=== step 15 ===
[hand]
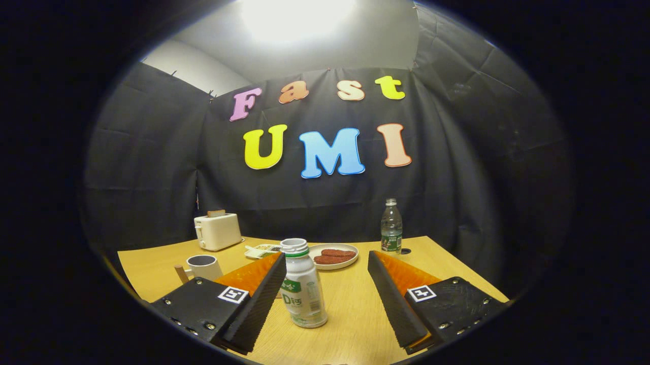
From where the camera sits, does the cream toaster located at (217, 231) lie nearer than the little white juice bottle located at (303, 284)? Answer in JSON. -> {"result": false}
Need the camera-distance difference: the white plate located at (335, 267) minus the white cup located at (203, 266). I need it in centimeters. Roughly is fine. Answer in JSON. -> {"result_cm": 19}
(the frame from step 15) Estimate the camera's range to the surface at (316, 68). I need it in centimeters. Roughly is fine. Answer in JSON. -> {"result_cm": 112}
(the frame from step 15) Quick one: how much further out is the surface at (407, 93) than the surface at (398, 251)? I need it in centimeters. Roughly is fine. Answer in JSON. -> {"result_cm": 42}
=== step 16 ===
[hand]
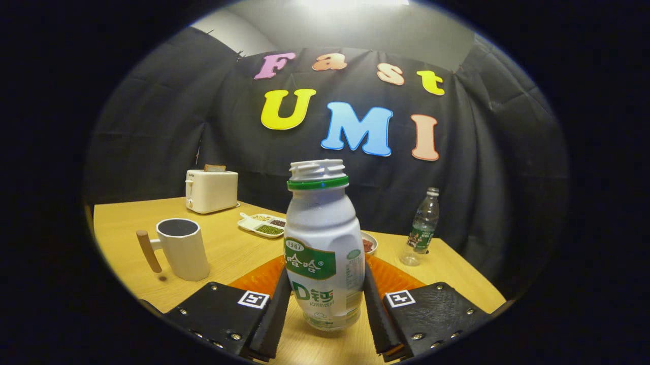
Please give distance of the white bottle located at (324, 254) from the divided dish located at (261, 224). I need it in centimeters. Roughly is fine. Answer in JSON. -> {"result_cm": 43}
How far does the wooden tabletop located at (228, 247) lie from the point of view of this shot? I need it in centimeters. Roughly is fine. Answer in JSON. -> {"result_cm": 31}
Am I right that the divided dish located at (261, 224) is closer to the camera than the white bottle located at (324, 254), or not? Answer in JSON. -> {"result": false}
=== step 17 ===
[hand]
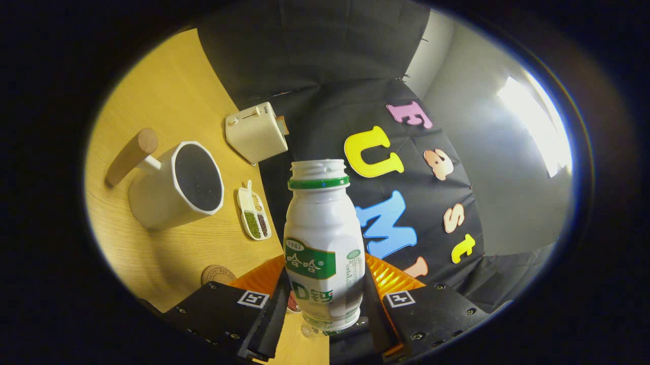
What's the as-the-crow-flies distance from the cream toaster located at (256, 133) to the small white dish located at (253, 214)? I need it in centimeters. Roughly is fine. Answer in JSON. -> {"result_cm": 28}
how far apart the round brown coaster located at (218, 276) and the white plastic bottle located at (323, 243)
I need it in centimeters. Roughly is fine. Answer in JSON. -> {"result_cm": 23}
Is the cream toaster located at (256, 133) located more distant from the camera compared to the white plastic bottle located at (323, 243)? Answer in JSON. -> {"result": true}
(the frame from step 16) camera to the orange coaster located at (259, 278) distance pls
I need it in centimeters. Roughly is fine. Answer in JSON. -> {"result_cm": 9}
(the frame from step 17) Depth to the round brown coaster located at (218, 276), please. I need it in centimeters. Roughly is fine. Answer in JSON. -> {"result_cm": 18}
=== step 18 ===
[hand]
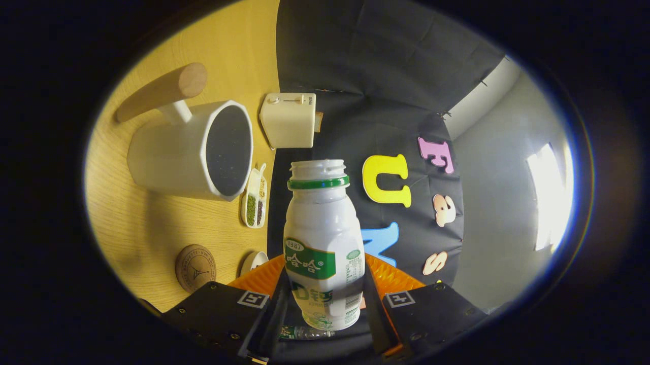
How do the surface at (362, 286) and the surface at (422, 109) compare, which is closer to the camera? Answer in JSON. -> {"result": "surface at (362, 286)"}
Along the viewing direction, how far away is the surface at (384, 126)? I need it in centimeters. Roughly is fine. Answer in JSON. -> {"result_cm": 94}
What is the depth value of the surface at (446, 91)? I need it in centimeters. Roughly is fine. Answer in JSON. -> {"result_cm": 73}
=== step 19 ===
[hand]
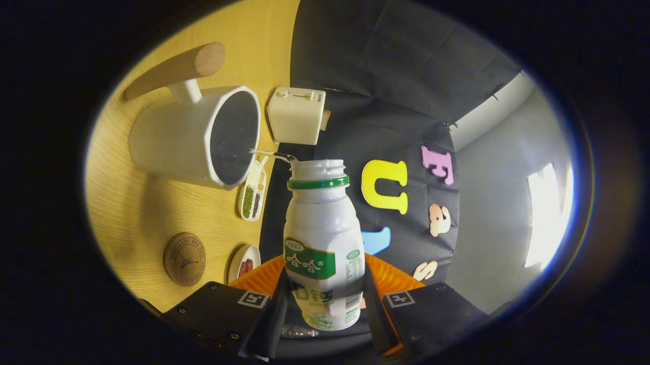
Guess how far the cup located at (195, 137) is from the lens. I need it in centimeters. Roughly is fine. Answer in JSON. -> {"result_cm": 6}
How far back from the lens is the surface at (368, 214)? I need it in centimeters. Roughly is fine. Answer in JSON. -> {"result_cm": 80}
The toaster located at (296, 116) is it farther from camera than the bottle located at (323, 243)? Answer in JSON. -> {"result": true}
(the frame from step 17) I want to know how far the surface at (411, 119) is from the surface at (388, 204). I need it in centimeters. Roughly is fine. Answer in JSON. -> {"result_cm": 71}
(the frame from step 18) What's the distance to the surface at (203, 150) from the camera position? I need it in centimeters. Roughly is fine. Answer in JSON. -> {"result_cm": 7}
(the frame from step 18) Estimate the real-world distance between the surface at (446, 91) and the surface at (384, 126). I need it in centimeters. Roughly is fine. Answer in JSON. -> {"result_cm": 62}
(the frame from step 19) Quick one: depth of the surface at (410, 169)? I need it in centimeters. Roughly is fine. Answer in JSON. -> {"result_cm": 91}
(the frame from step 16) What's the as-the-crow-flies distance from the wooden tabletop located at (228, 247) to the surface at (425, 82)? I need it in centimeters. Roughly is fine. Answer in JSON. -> {"result_cm": 126}
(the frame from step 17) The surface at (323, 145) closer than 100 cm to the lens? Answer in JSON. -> {"result": true}
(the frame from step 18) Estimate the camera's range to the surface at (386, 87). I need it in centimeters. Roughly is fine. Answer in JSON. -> {"result_cm": 82}
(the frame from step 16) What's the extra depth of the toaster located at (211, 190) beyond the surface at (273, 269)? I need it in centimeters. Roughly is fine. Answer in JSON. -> {"result_cm": 39}
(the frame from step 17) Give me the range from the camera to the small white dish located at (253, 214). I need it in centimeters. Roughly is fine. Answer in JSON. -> {"result_cm": 43}
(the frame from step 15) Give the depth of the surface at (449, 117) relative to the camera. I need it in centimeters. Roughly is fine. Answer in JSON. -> {"result_cm": 71}
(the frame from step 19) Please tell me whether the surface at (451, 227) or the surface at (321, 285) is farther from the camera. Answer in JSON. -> {"result": "surface at (451, 227)"}
